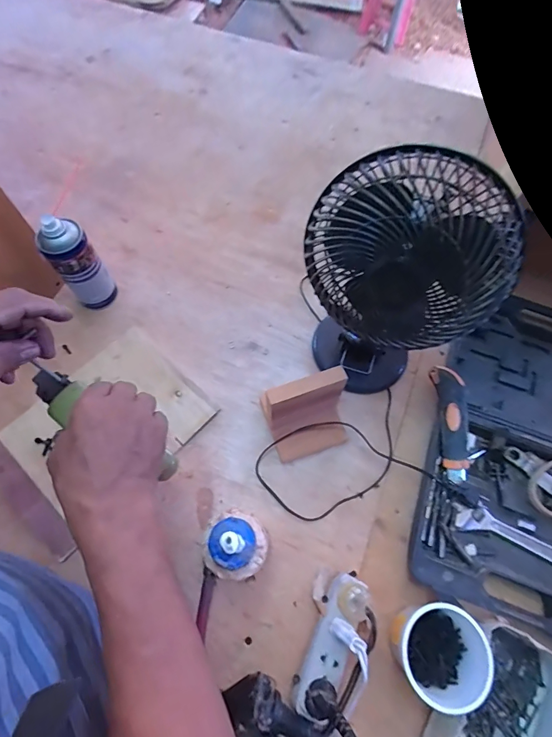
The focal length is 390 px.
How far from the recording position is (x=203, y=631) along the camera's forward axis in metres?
0.461

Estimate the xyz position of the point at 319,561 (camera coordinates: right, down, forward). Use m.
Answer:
(0.056, 0.249, 0.504)

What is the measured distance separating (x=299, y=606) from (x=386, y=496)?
0.181m

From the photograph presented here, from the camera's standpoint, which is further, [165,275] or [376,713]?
[165,275]

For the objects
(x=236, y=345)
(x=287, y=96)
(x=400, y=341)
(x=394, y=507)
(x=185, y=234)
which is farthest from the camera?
(x=287, y=96)

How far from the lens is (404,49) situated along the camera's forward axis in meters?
2.044

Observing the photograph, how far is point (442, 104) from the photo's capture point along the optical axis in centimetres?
84.3

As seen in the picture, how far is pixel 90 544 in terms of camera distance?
27.8cm

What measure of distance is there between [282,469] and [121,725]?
0.340 meters

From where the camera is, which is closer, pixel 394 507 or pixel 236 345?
pixel 394 507

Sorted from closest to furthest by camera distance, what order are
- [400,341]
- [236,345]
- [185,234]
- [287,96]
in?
[400,341] → [236,345] → [185,234] → [287,96]

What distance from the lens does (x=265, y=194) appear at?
28.16 inches

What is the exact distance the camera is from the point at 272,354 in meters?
0.627

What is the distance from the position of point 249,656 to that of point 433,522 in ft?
0.926

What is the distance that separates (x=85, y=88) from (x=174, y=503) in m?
0.937

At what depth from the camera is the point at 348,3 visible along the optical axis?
1.994 m

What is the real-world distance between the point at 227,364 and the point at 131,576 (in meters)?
0.370

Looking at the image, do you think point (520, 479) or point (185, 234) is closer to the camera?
point (520, 479)

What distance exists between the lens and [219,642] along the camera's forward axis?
0.463 m

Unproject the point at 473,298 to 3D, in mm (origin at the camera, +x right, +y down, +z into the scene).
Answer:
(190, -67, 374)

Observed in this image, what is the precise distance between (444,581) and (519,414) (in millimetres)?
268

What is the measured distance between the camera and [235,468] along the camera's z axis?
1.793 feet

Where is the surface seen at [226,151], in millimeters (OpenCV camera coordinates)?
(-95, -421, 757)
